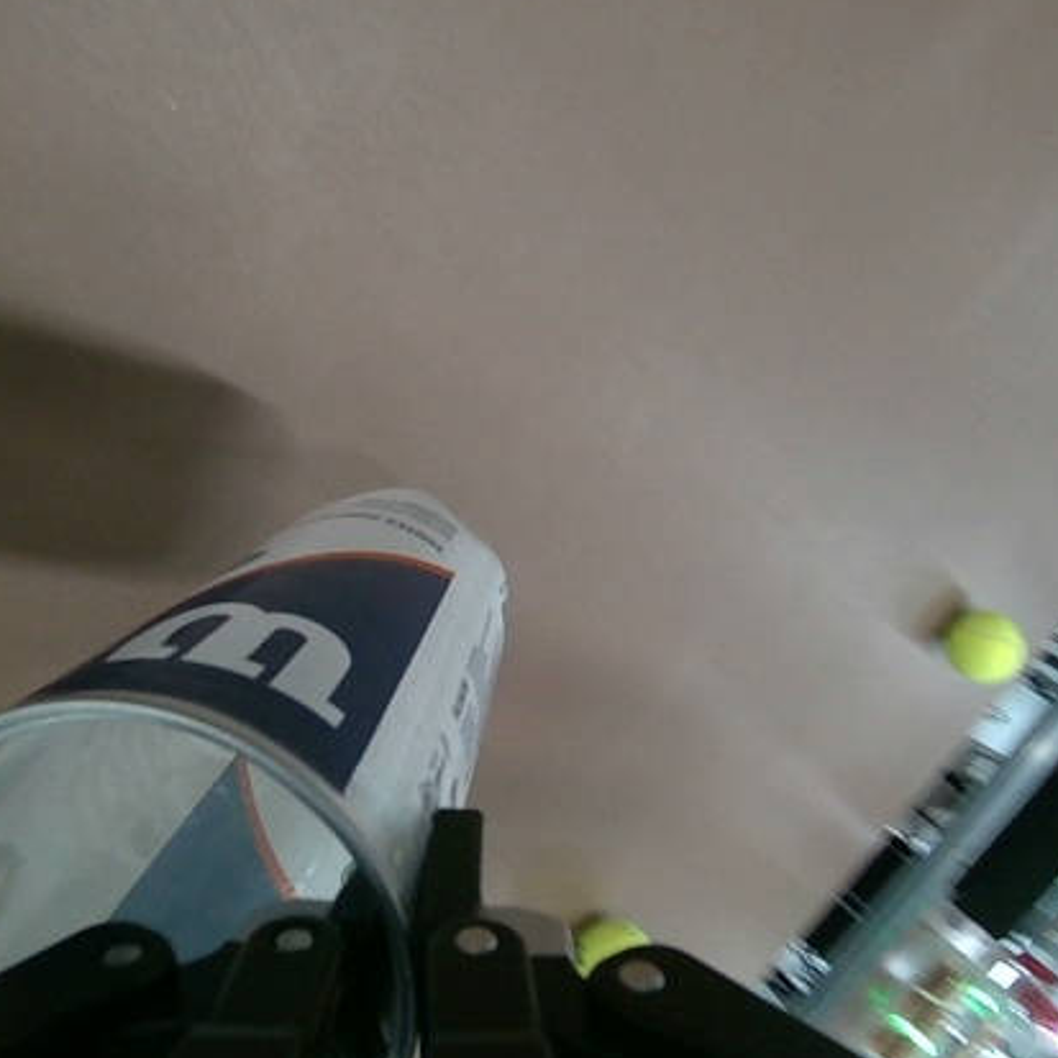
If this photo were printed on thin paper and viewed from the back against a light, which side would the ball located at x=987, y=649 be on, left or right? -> left
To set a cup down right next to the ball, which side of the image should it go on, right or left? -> right
